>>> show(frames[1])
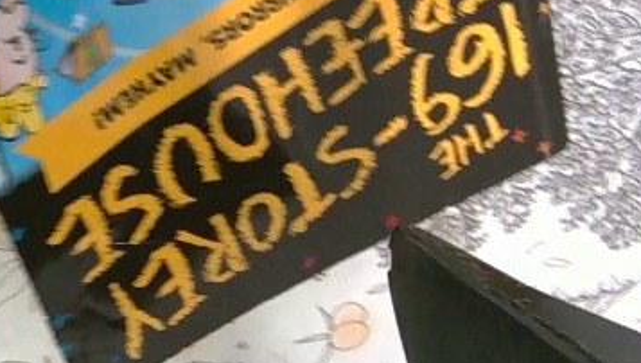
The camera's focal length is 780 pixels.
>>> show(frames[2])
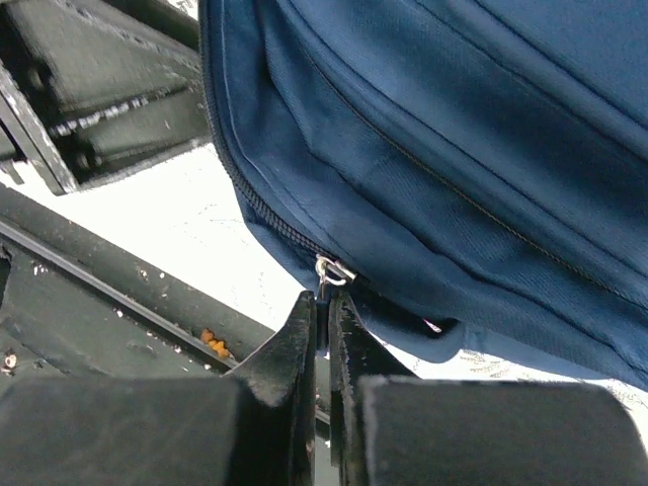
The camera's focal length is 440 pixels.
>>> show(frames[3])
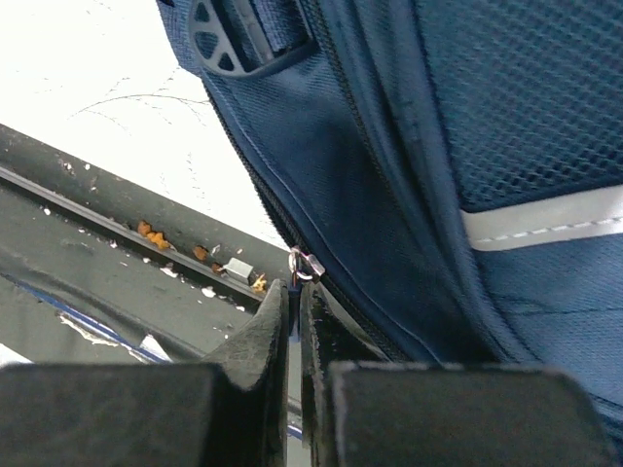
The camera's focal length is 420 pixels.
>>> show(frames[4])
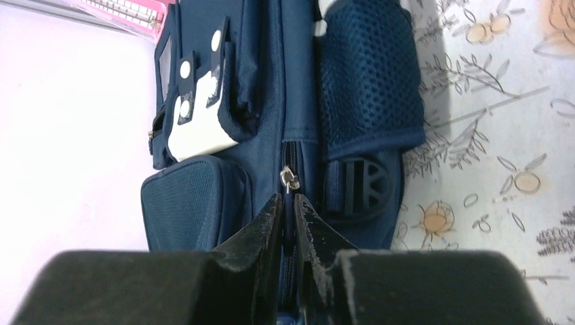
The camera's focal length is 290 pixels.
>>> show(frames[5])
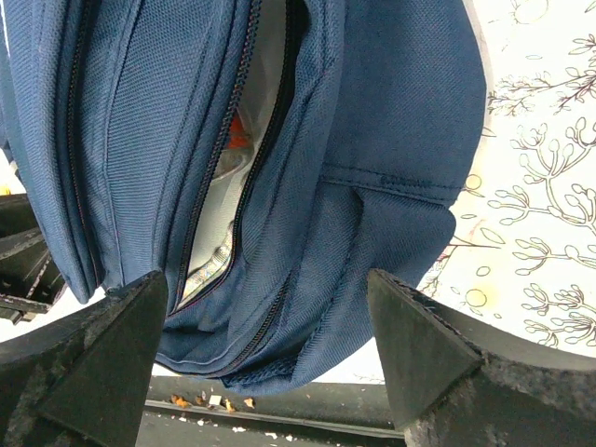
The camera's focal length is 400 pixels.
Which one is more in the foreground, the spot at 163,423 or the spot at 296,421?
spot at 296,421
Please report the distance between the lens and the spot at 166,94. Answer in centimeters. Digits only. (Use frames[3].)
19.9
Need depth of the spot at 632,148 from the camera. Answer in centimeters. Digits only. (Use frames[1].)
23.0
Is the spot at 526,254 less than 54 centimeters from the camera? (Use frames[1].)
yes
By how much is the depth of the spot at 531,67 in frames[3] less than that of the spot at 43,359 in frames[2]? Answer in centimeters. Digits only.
22.1
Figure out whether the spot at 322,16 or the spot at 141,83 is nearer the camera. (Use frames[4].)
spot at 322,16
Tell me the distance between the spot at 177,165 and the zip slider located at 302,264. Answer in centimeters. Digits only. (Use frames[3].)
10.7
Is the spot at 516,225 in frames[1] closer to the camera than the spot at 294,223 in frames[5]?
no
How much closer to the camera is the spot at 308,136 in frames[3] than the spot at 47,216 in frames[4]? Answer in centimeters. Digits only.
50.2
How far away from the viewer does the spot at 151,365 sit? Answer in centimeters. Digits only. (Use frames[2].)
27.3
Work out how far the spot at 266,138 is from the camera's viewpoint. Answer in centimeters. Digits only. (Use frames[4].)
15.9
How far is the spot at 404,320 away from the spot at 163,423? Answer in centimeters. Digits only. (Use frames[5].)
35.4
